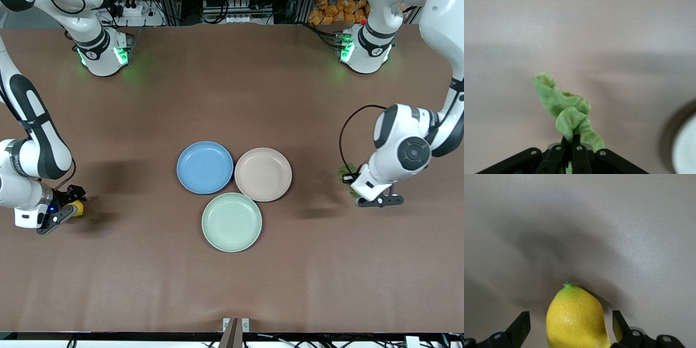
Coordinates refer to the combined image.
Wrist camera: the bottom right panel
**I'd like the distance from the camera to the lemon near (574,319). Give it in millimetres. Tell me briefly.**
Looking through the camera, the lemon near (574,319) is about 120 millimetres away.

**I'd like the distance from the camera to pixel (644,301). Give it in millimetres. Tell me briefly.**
Looking through the camera, pixel (644,301) is about 159 millimetres away.

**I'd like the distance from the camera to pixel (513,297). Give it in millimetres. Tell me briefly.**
Looking through the camera, pixel (513,297) is about 175 millimetres away.

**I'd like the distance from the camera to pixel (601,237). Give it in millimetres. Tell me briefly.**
Looking through the camera, pixel (601,237) is about 153 millimetres away.

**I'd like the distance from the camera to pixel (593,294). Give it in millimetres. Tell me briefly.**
Looking through the camera, pixel (593,294) is about 164 millimetres away.

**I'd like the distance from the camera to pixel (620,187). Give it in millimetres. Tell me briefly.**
Looking through the camera, pixel (620,187) is about 143 millimetres away.

